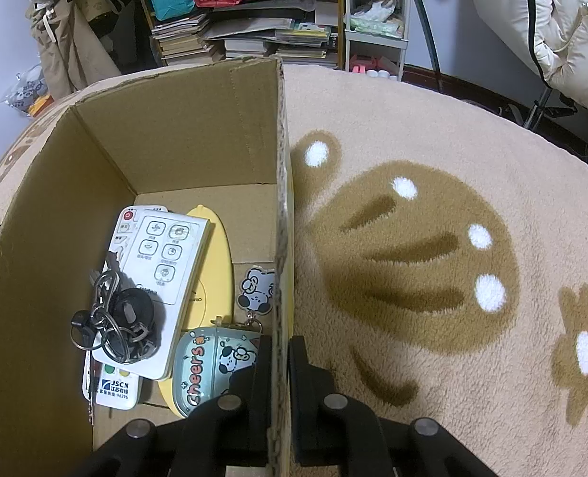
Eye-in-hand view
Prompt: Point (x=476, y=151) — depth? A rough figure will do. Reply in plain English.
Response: Point (x=476, y=151) has a depth from the camera of 25 cm.

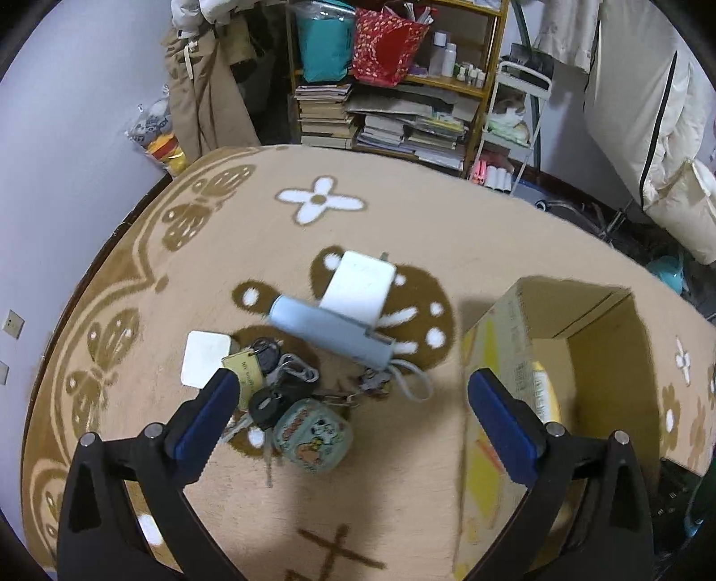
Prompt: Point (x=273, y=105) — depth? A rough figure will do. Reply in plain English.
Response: Point (x=273, y=105) has a depth from the camera of 92 cm.

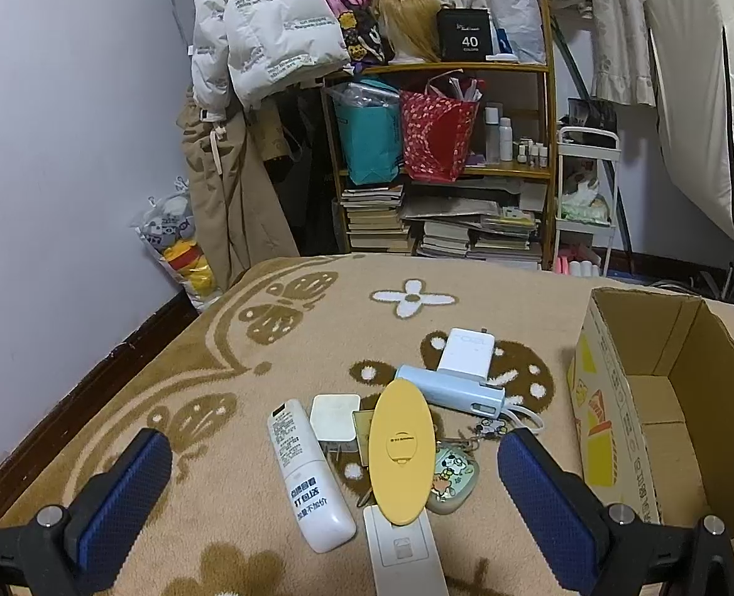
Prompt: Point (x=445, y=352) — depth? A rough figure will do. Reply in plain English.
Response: Point (x=445, y=352) has a depth from the camera of 40 cm.

